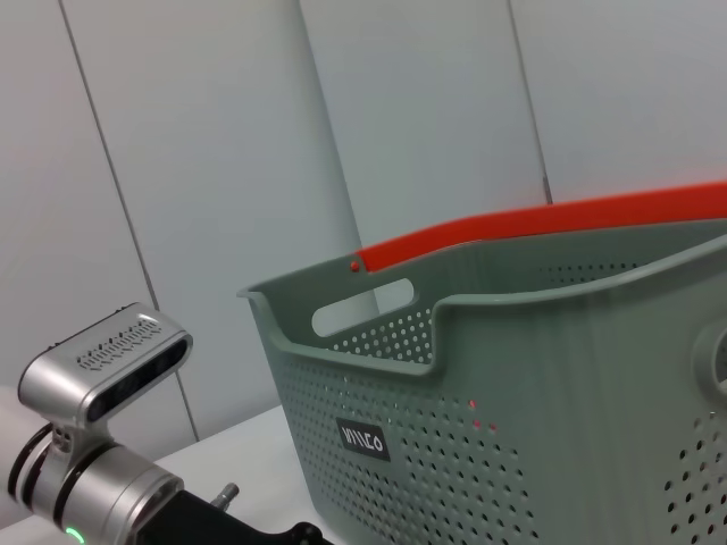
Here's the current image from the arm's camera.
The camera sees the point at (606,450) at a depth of 27.7 cm.
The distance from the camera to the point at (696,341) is 28.5 cm.
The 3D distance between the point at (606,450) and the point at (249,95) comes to 71.6 cm.
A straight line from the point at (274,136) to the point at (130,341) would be 54.4 cm long.
